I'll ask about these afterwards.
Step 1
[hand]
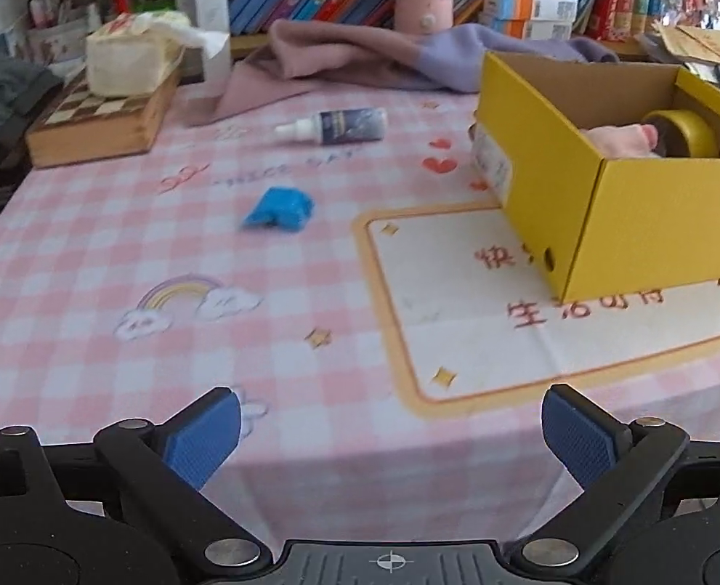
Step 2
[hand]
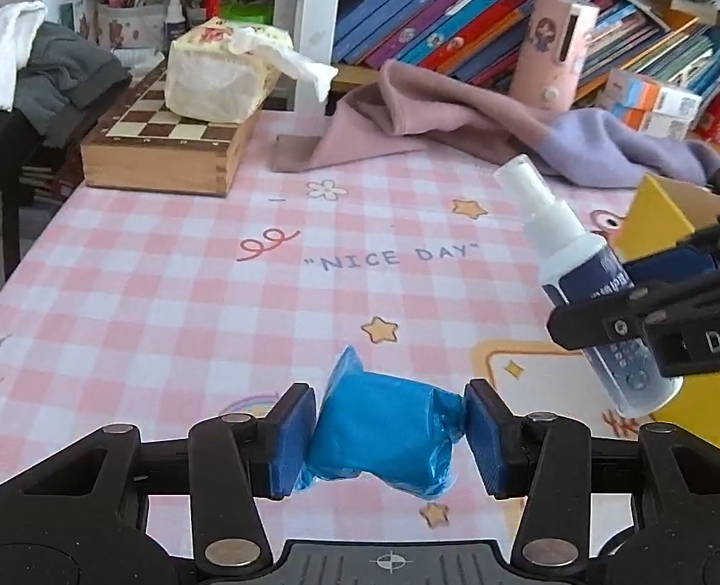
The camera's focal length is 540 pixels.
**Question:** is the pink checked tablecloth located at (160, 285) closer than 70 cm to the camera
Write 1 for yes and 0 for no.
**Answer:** 1

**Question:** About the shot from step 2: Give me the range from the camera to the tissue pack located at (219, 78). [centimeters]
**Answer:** 45.6

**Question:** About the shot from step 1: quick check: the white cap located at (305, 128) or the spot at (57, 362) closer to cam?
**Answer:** spot at (57, 362)

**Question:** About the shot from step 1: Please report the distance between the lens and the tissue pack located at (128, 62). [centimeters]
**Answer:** 51.9

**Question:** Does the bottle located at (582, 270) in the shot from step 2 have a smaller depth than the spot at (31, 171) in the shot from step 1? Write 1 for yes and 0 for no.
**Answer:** 1

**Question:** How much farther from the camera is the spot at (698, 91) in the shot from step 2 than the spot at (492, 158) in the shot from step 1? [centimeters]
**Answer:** 22.4

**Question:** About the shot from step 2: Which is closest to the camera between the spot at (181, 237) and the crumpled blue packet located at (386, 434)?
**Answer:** crumpled blue packet located at (386, 434)

